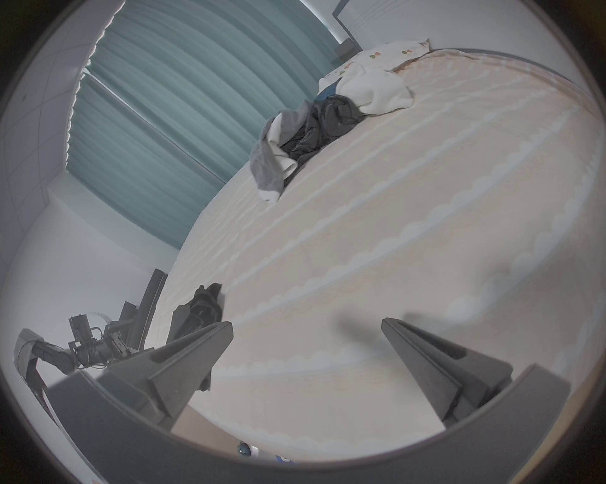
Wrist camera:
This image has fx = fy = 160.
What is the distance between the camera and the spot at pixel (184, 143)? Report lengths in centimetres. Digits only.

125.5

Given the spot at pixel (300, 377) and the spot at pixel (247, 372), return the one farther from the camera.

spot at pixel (247, 372)

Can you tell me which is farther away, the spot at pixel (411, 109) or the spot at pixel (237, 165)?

spot at pixel (237, 165)

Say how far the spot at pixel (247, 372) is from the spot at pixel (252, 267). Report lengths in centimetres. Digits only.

16.4

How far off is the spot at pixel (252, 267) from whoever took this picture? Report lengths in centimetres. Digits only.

27.5

